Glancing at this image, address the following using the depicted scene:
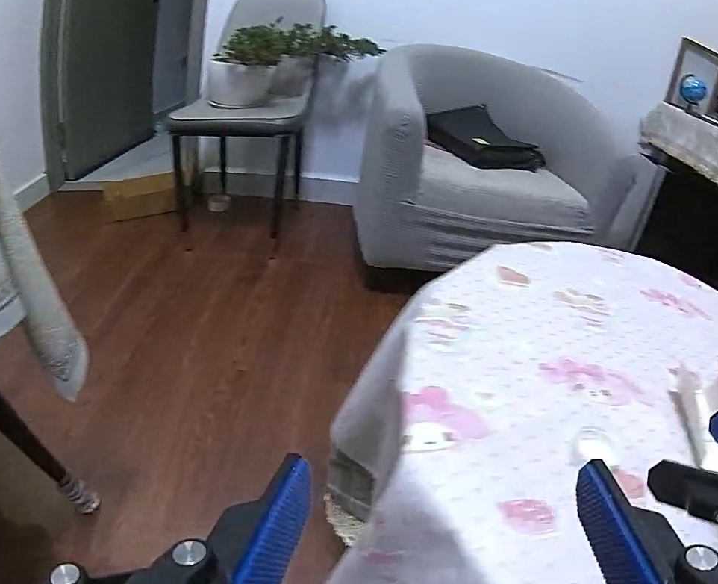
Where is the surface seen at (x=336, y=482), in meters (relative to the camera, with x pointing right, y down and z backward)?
(-0.031, 0.221, -0.508)

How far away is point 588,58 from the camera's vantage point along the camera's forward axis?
1373 mm

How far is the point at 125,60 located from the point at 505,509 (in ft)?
8.908

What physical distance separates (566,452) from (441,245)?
955 mm

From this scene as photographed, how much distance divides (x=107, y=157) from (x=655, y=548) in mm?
2702

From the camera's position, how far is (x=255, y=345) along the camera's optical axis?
1.061 meters

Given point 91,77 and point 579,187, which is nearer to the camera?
point 579,187

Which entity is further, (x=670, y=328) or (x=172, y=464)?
(x=172, y=464)

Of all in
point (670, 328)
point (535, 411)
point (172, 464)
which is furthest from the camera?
point (172, 464)

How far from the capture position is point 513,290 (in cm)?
36.0

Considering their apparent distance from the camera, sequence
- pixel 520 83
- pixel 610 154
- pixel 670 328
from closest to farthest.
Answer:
pixel 670 328 < pixel 610 154 < pixel 520 83

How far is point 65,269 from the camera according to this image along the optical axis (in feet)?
4.199

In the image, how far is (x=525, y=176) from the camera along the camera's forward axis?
1202mm

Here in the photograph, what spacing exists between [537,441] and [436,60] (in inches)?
55.14

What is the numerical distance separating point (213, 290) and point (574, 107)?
119.0 centimetres

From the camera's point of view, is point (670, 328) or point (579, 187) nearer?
point (670, 328)

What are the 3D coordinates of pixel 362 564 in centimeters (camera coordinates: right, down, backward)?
(-0.4, 16.2, -24.2)

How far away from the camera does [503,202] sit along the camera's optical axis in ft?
3.541

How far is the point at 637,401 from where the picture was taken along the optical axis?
0.856 feet

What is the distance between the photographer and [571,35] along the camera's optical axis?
4.387 ft

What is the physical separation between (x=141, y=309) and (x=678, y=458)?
1.215 meters

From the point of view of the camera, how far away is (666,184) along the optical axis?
4.307ft

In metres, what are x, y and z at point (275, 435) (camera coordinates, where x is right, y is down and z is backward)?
(-0.167, 0.271, -0.848)
